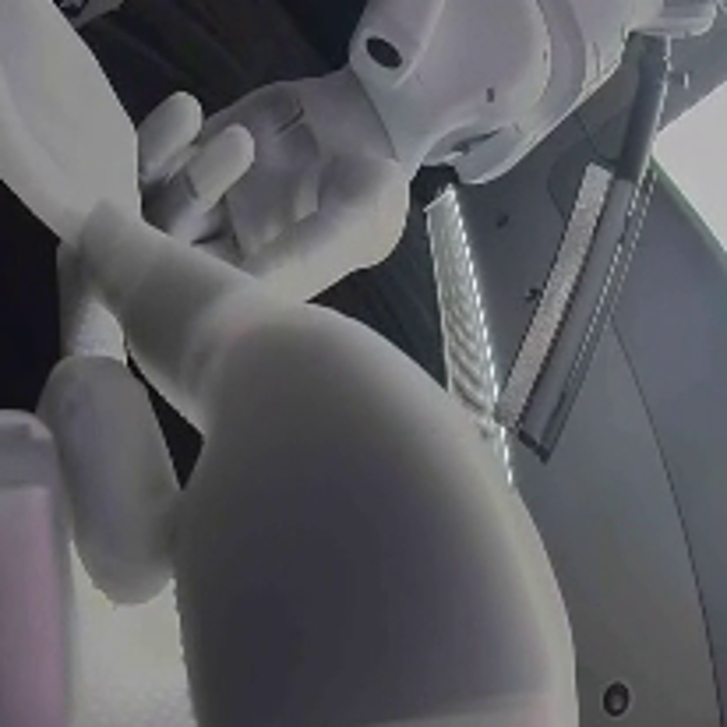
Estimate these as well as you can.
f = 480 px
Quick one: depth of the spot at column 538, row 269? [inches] 80.3in.
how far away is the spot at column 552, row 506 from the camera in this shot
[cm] 151.5cm.
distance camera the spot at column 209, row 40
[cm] 167.8cm.
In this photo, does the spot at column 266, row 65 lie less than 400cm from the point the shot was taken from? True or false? True.
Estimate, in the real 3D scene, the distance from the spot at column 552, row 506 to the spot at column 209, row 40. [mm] 1828mm.
